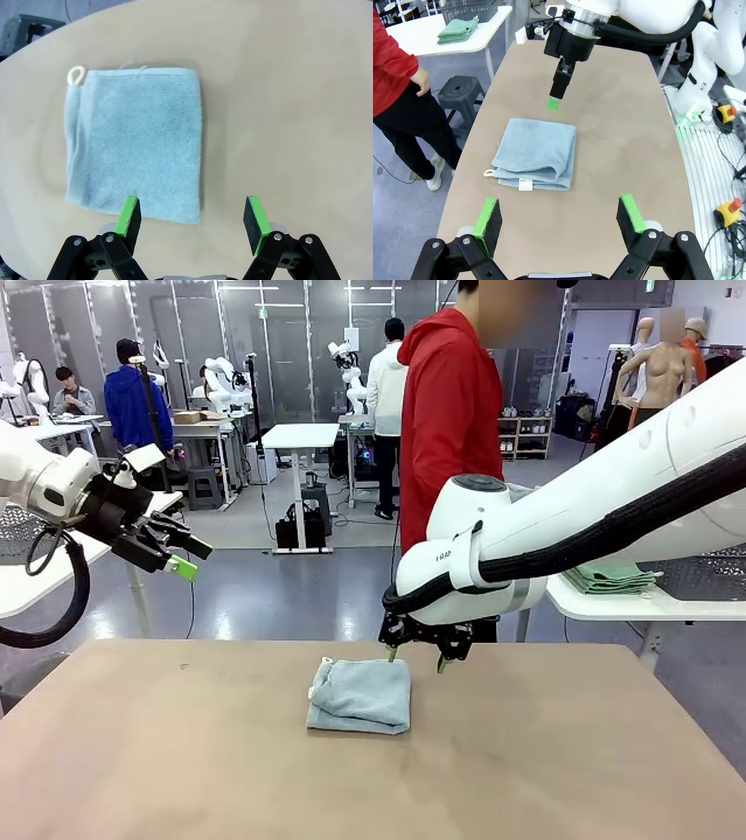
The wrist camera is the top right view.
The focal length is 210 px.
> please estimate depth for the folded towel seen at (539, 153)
0.520 m
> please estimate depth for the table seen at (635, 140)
0.558 m
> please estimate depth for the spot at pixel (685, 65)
2.196 m
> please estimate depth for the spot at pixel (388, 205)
1.223 m
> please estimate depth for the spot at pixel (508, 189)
0.465 m
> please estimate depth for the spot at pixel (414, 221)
1.192 m
